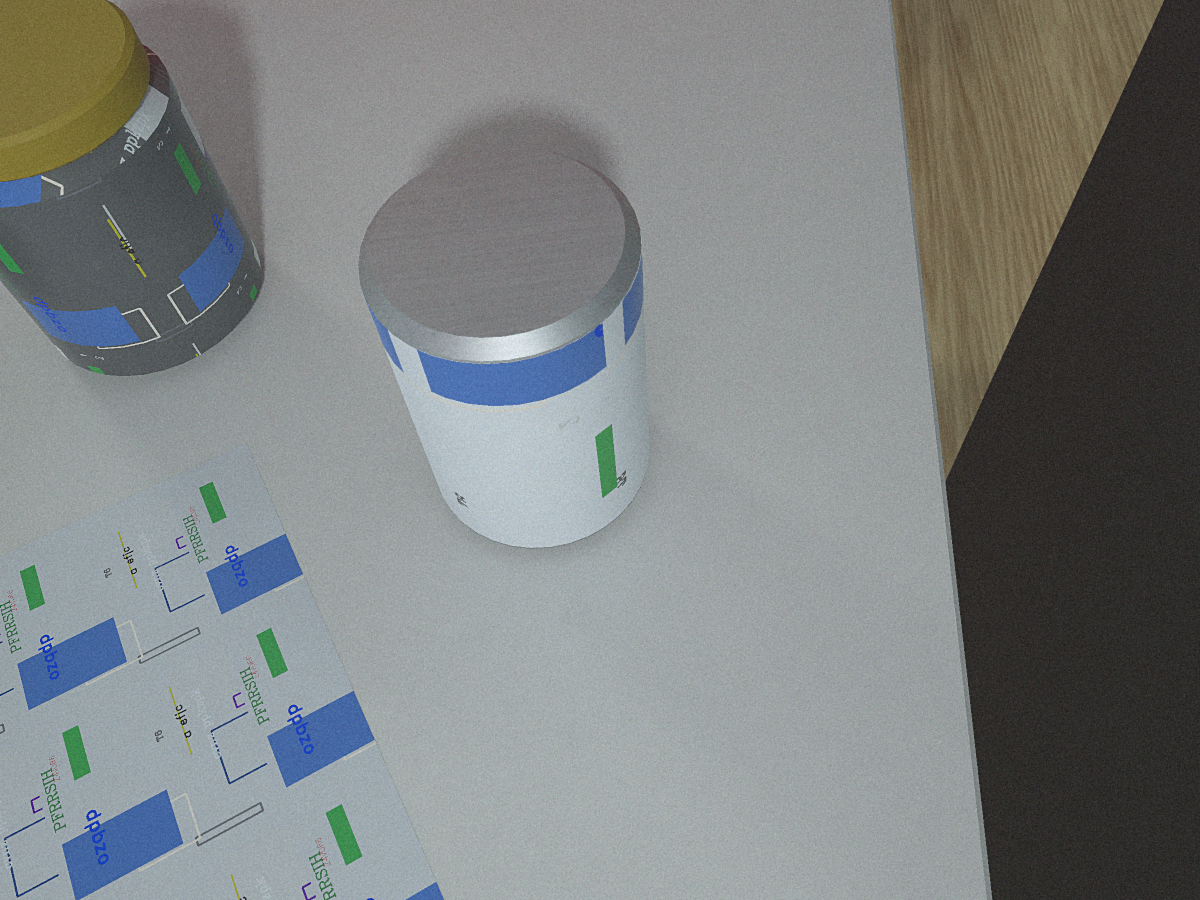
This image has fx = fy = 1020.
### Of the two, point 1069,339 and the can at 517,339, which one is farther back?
Point 1069,339

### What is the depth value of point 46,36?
0.315 metres

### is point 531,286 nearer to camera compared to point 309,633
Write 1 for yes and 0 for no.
1

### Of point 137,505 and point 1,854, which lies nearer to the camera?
Point 1,854

